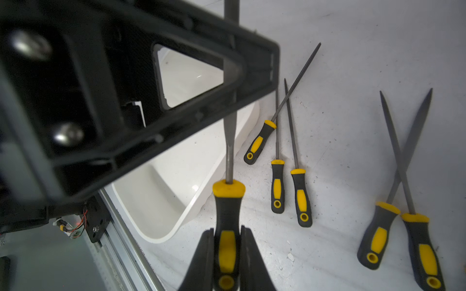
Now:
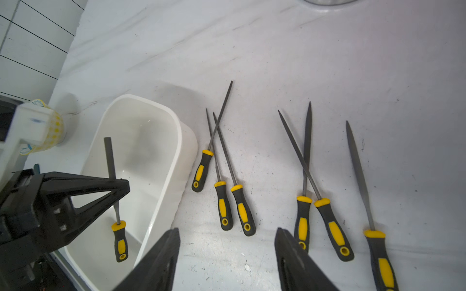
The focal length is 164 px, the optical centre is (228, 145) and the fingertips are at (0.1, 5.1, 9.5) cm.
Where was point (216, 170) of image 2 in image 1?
[276, 146]
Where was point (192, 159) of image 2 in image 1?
[250, 128]
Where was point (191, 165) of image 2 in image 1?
[247, 134]
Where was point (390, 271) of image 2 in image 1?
out of view
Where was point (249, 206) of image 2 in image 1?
[308, 195]
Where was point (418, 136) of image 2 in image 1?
out of view
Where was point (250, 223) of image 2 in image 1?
[308, 214]
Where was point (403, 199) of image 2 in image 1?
out of view
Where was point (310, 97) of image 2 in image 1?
[434, 82]
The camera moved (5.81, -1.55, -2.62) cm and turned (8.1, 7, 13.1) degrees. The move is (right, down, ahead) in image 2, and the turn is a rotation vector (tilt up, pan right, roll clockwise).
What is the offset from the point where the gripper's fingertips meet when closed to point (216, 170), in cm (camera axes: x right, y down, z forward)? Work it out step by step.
Same point in image 1: (276, 146)
Lens distortion: small
Without the rotation = (276, 146) rotated by (-8.1, -7, -13.1) degrees = (257, 160)
Disparity in x = 257 − 216 = 41 px
Pixels from centre = 257 − 228 = 29 px
Depth = (focal length × move right − pixels from centre × move ahead) ÷ disparity = (164 × 5.81 − 29 × (-2.62)) ÷ 41 = (952.84 − (-75.98)) ÷ 41 = 1028.82 ÷ 41 = 25.1 cm
Right of the camera ≈ -1.8 cm
Down from the camera ≈ 3.6 cm
From the fingertips = (right, down, depth) − fingertips = (-1.8, 3.6, 25.1) − (0.1, 5.1, 9.5) = (-1.9, -1.5, 15.6) cm
Between the fingers? no
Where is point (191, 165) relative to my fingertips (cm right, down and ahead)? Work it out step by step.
Same point in image 1: (247, 134)
Lens distortion: small
Without the rotation = (247, 134) rotated by (-8.1, -7, -13.1) degrees = (227, 155)
Disparity in x = 227 − 191 = 36 px
Pixels from centre = 227 − 228 = -1 px
Depth = (focal length × move right − pixels from centre × move ahead) ÷ disparity = (164 × 5.81 − (-1) × (-2.62)) ÷ 36 = (952.84 − 2.62) ÷ 36 = 950.22 ÷ 36 = 26.4 cm
Right of the camera = (x − centre x) × depth ÷ focal length = (191 − 228) × 26.4 ÷ 164 = -6.0 cm
Down from the camera = (y − centre y) × depth ÷ focal length = (165 − 145) × 26.4 ÷ 164 = 3.2 cm
From the fingertips = (right, down, depth) − fingertips = (-6.0, 3.2, 26.4) − (0.1, 5.1, 9.5) = (-6.1, -1.9, 16.9) cm
Between the fingers? no
